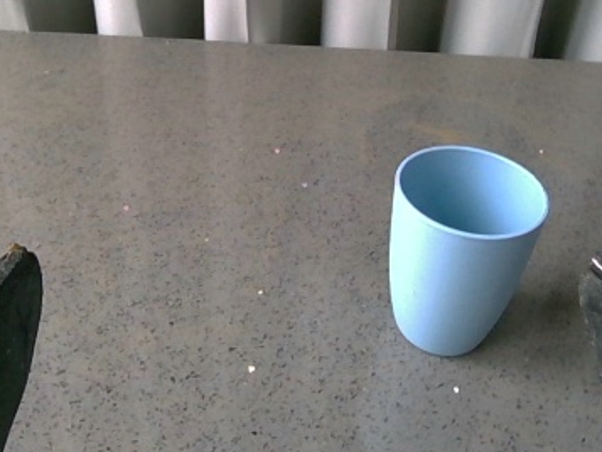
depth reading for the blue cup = 0.324 meters
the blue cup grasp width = 0.070 meters
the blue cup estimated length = 0.117 meters
